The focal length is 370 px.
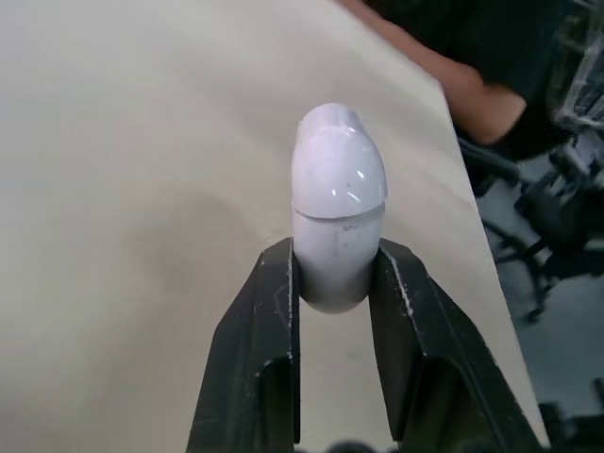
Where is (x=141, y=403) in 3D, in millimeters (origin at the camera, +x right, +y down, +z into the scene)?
(-41, 44, 92)

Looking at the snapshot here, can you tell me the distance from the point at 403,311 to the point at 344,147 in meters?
0.034

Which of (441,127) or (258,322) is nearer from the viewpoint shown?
(258,322)

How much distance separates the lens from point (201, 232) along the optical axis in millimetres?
134

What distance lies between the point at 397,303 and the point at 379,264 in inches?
0.52

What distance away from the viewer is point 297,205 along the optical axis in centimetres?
7.5

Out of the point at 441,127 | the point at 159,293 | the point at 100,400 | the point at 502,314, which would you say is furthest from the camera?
the point at 441,127

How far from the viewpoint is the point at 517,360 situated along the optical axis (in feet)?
0.648

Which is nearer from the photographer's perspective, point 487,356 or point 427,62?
point 487,356

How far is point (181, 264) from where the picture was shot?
0.122m

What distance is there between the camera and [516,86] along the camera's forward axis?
0.591m

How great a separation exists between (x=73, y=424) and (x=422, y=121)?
0.365 meters

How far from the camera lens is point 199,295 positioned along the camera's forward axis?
4.65 inches

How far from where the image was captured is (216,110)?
186 millimetres

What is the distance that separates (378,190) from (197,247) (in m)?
0.076

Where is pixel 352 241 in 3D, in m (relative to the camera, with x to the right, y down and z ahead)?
(0.010, 0.002, 0.074)

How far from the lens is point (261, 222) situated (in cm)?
15.4

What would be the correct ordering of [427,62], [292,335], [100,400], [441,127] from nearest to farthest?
[292,335]
[100,400]
[441,127]
[427,62]

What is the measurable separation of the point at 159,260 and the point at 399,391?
84 mm

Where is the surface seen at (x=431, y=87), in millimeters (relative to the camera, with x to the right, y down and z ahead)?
(174, -192, 500)

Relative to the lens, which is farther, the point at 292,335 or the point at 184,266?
the point at 184,266

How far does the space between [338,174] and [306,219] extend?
11 millimetres

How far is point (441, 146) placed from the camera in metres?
0.353
